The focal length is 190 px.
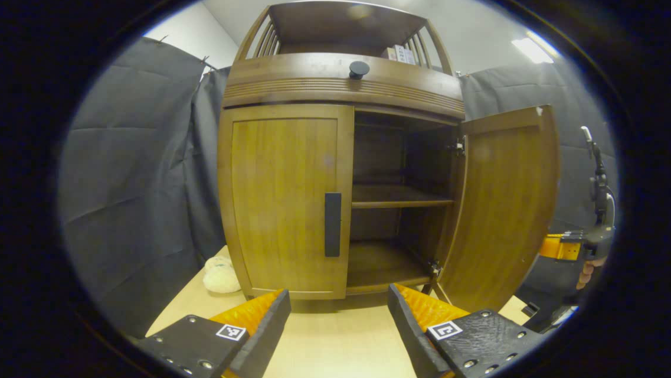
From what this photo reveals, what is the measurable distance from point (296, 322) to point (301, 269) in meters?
0.270

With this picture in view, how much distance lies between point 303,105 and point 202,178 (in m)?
0.997

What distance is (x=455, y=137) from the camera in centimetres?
35.2

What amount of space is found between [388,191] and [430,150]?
185 millimetres

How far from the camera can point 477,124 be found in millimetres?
275

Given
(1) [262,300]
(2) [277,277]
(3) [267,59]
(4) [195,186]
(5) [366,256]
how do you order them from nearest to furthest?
(1) [262,300] → (3) [267,59] → (2) [277,277] → (5) [366,256] → (4) [195,186]

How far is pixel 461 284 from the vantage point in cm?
29.9

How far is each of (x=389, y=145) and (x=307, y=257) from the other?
1.713 ft

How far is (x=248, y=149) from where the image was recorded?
339 millimetres

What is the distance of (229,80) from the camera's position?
295mm

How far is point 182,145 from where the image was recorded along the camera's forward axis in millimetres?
799

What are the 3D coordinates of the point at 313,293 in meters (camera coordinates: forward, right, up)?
(0.431, -0.059, -0.315)

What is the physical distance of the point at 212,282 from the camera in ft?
1.516

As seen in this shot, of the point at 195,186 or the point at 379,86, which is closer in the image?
the point at 379,86

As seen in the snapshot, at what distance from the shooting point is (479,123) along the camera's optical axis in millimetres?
270

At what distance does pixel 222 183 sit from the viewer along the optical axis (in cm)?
34.7

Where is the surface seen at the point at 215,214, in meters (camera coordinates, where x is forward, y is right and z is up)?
(1.042, -0.780, -0.182)

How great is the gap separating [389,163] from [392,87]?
0.392 metres

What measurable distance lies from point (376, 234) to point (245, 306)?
0.690 metres

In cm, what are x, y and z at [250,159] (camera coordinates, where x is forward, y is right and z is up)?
(34.4, -16.8, 6.7)

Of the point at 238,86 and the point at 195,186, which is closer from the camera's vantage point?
the point at 238,86

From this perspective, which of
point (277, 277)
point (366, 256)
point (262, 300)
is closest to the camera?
point (262, 300)

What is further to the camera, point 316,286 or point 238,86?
point 316,286
